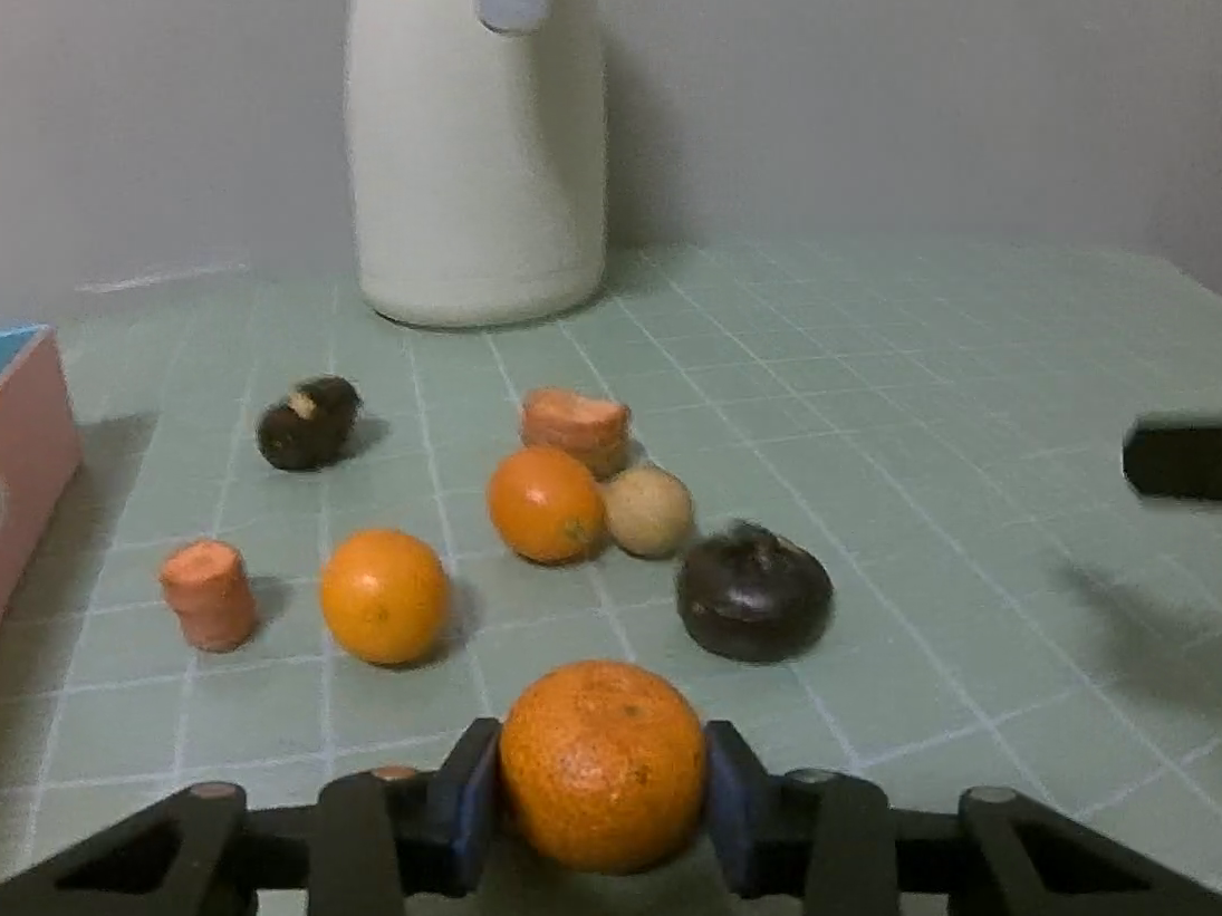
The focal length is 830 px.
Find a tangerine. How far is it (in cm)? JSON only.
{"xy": [603, 765], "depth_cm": 12.0}
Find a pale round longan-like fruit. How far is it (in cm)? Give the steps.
Pixel: (647, 512)
Opposite edges: (642, 463), (657, 560)
Size in the image = sqrt((657 - 642)^2 + (560 - 463)^2) = 98 px
Physical size ≈ 2.7 cm
Depth = focal length * physical size / size in the image = 830 * 2.7 / 98 = 22.9 cm
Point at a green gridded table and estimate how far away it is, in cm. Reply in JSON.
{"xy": [907, 410], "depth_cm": 32.3}
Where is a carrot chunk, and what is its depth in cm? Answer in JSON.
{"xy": [210, 594], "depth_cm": 19.2}
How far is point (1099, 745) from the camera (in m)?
0.173
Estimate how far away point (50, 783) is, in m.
0.159
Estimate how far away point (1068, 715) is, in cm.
18.2
